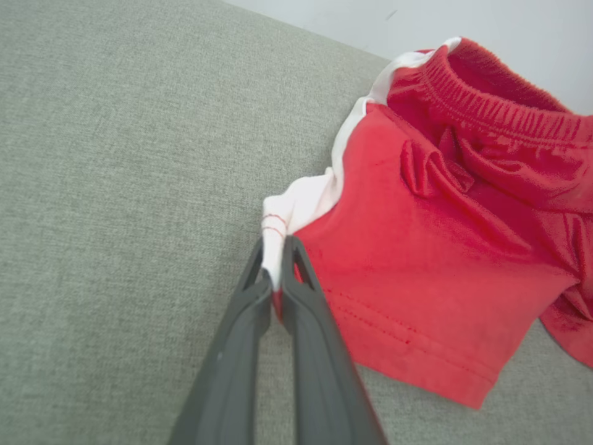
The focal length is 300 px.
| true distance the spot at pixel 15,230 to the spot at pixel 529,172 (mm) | 237 |
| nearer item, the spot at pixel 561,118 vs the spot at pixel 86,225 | spot at pixel 86,225 |
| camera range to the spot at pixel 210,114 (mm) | 165 |
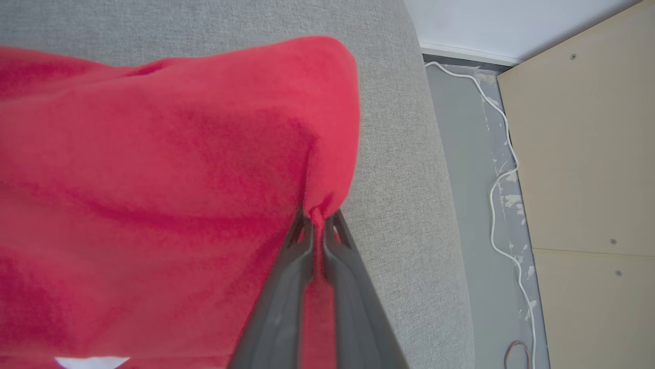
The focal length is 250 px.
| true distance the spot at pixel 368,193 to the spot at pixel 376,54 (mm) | 145 |
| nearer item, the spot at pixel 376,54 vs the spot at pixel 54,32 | spot at pixel 54,32 |
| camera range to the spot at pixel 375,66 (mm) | 247 |
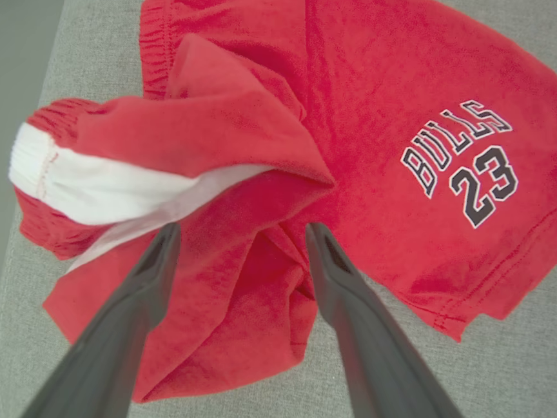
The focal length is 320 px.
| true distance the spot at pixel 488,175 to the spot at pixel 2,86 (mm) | 714 |
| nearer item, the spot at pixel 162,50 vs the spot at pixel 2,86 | spot at pixel 162,50 |
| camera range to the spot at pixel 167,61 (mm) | 149 |
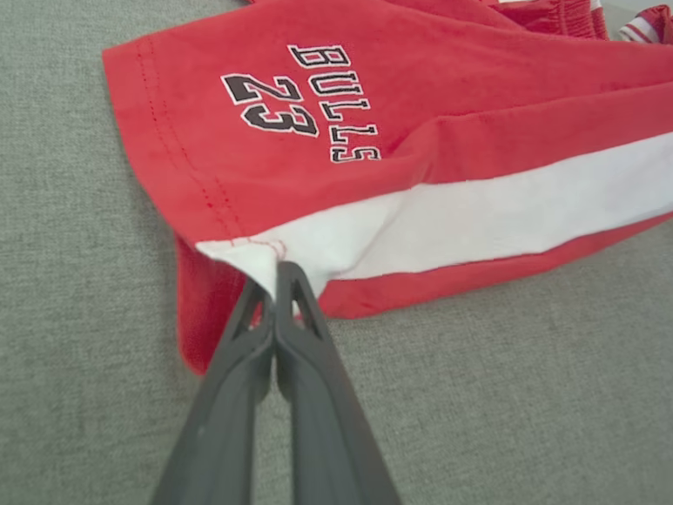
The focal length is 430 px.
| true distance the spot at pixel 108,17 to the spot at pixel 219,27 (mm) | 50 |
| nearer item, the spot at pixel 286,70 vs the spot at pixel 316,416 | spot at pixel 316,416 |
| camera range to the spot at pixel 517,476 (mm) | 148 |
